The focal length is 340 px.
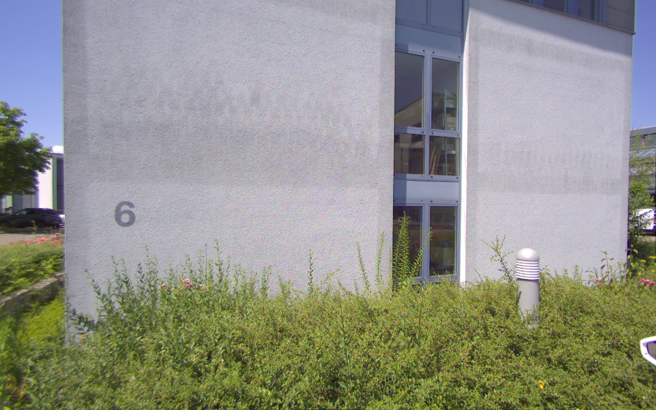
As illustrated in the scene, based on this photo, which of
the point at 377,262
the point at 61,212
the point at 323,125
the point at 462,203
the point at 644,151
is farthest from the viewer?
the point at 644,151

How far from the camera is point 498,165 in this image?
8018 mm

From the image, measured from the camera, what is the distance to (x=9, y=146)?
20232 millimetres

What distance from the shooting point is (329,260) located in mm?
6625

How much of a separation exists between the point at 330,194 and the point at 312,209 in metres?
0.47

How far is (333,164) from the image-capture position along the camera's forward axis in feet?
21.7

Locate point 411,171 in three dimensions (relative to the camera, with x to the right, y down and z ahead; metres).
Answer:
(1.79, -0.76, 7.48)

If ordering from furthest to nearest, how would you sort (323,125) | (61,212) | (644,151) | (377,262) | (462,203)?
(644,151) → (462,203) → (377,262) → (323,125) → (61,212)

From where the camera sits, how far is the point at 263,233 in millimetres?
6164

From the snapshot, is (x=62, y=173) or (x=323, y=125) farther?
(x=323, y=125)

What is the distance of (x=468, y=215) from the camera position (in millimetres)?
7786

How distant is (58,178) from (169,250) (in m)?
1.87

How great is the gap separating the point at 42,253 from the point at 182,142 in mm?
6286

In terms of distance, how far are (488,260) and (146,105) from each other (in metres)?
7.74

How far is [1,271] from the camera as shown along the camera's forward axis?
701cm

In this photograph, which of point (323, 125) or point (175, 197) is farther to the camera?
point (323, 125)

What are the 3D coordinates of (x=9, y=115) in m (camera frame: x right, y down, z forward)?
(-20.26, -5.60, 21.26)

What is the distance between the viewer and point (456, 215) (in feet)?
25.8

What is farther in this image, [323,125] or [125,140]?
[323,125]

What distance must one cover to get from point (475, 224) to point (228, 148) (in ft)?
18.7

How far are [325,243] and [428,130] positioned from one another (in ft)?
11.2

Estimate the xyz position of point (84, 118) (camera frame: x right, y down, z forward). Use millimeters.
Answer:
(-3773, -1322, 5166)

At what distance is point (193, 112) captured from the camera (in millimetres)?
5730
